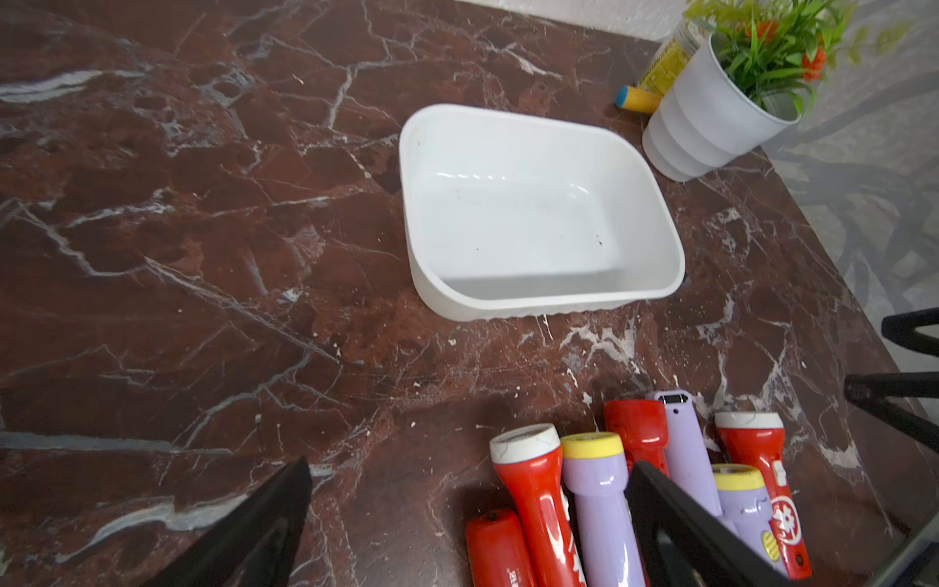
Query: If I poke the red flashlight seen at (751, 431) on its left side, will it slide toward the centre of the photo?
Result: No
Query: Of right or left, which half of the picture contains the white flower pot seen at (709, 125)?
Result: Right
